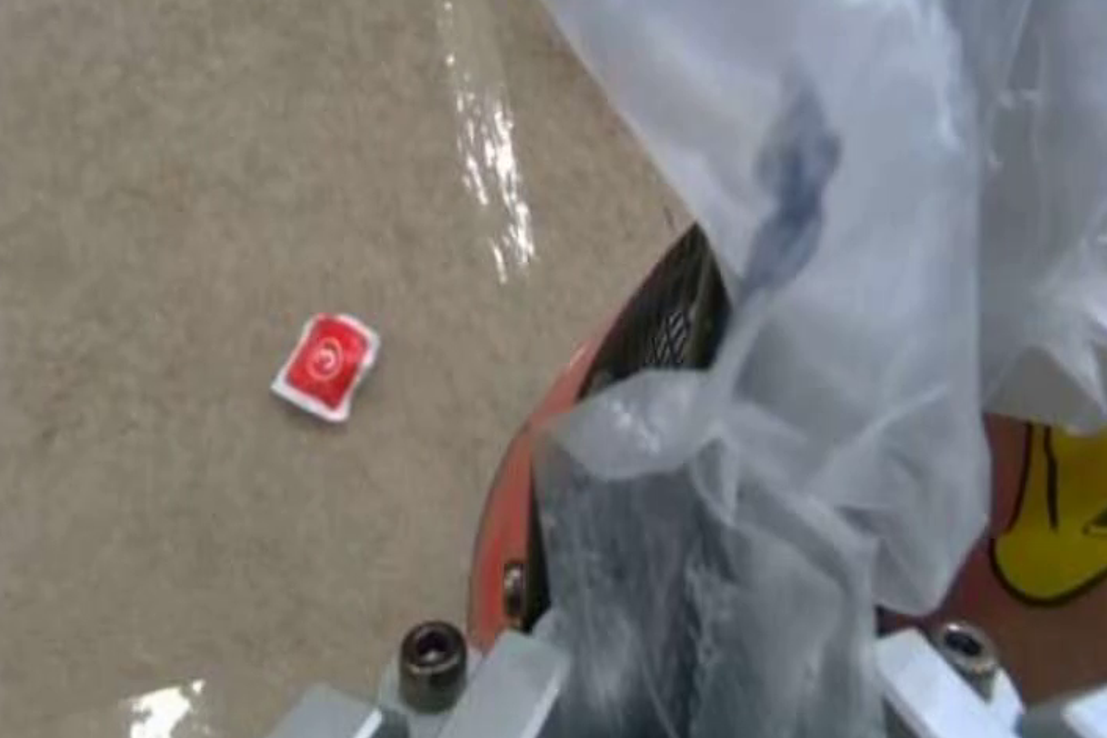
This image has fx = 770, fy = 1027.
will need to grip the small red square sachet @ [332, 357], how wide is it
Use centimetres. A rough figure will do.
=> 4 centimetres
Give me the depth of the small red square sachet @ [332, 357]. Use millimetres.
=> 455 millimetres
